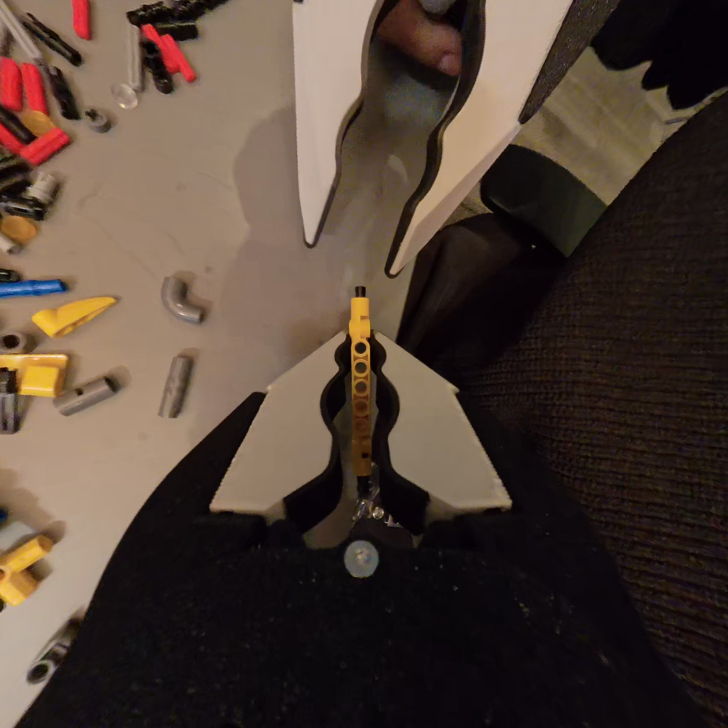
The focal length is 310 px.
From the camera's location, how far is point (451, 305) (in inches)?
10.72

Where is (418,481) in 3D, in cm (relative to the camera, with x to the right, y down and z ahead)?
(1.2, 2.7, 6.9)

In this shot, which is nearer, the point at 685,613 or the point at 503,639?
the point at 503,639

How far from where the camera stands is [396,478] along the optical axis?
0.07 metres

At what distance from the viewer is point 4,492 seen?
0.10 meters

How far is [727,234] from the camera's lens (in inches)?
5.19

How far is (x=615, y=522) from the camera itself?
12.7cm

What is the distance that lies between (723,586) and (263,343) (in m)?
0.19

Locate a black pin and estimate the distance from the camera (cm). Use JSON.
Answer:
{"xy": [360, 291], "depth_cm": 12.6}

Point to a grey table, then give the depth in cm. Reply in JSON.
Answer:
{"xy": [197, 197], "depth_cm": 13.1}

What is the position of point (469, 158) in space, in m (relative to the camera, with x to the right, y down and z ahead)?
(0.036, -0.070, 0.104)

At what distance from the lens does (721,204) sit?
0.444 ft

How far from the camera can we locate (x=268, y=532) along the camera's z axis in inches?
2.41

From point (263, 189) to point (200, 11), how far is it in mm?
75

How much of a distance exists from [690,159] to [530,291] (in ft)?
0.35

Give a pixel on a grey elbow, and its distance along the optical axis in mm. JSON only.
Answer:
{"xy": [181, 300], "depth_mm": 122}

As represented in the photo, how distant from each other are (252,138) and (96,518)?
6.72 inches

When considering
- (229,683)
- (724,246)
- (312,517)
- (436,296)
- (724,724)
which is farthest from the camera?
(436,296)

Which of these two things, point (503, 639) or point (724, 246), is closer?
point (503, 639)

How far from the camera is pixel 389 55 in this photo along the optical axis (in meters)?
0.17

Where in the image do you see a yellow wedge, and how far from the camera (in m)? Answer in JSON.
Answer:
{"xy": [72, 315], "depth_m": 0.108}
